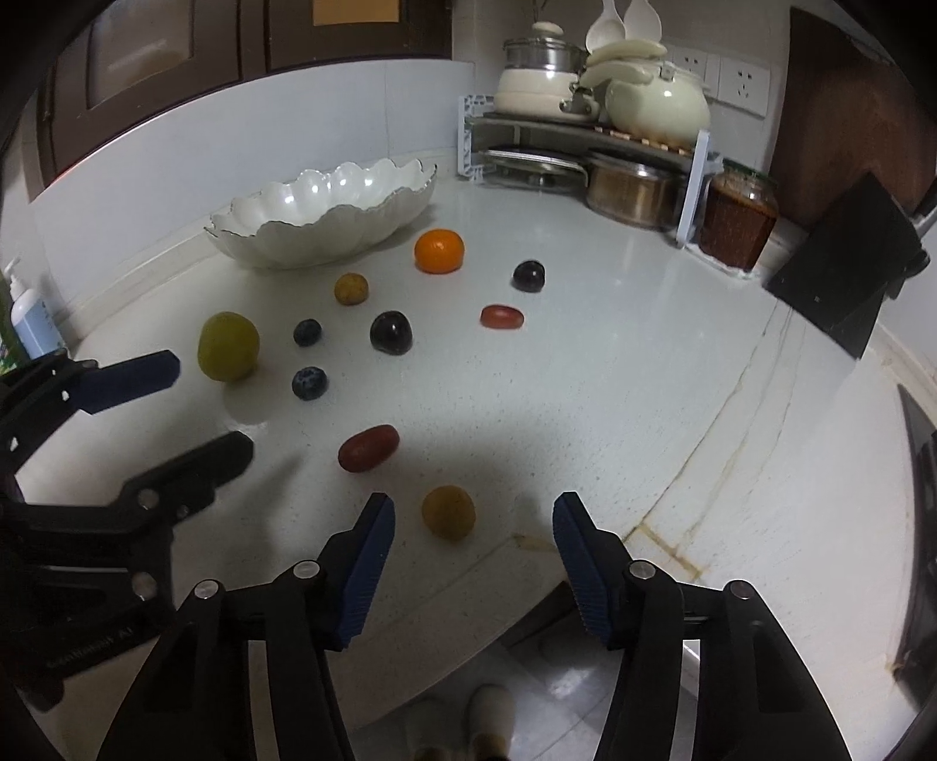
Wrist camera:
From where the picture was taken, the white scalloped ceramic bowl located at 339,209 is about 10 in away.
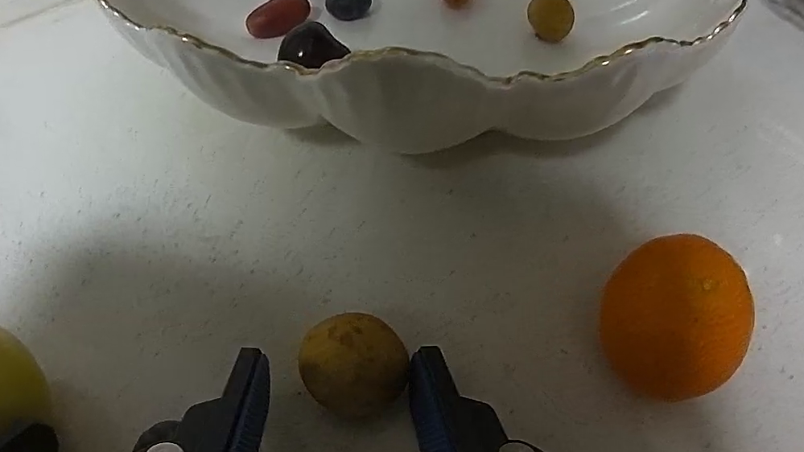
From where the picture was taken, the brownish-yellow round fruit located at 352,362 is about 4 in away.
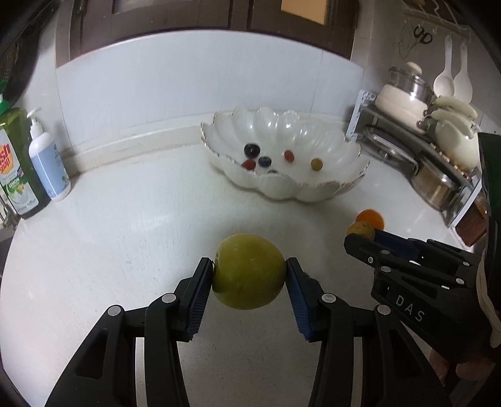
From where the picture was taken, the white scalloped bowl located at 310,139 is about 15 in away.
